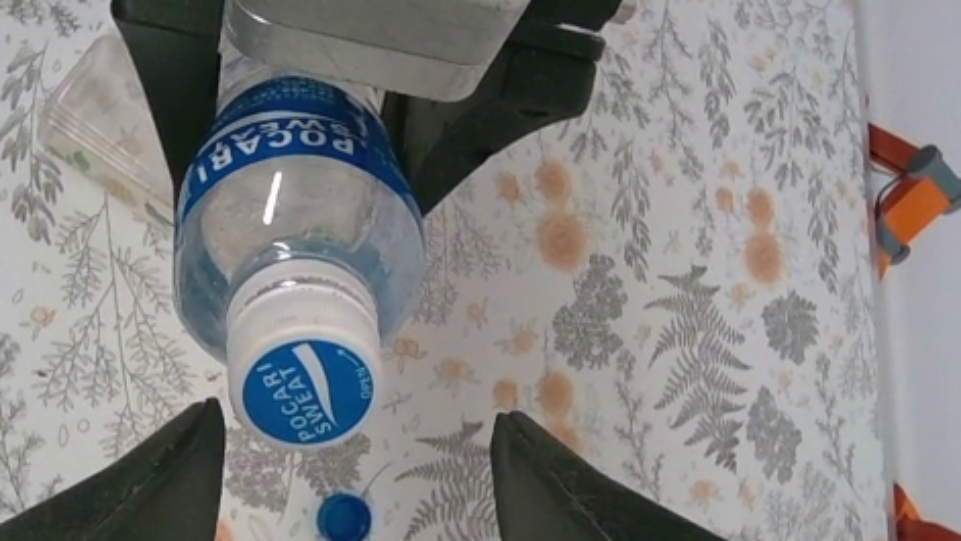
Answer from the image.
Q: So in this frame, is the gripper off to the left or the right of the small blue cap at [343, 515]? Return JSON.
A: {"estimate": "right"}
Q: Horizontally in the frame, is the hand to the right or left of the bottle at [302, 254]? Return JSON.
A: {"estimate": "right"}
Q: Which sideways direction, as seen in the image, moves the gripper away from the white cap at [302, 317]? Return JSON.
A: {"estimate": "right"}
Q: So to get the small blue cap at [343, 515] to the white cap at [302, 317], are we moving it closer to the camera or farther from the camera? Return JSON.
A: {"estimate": "closer"}
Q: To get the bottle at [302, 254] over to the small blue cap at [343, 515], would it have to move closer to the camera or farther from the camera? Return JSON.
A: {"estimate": "farther"}
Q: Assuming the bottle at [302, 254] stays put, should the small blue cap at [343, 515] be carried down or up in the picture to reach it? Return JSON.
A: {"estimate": "up"}
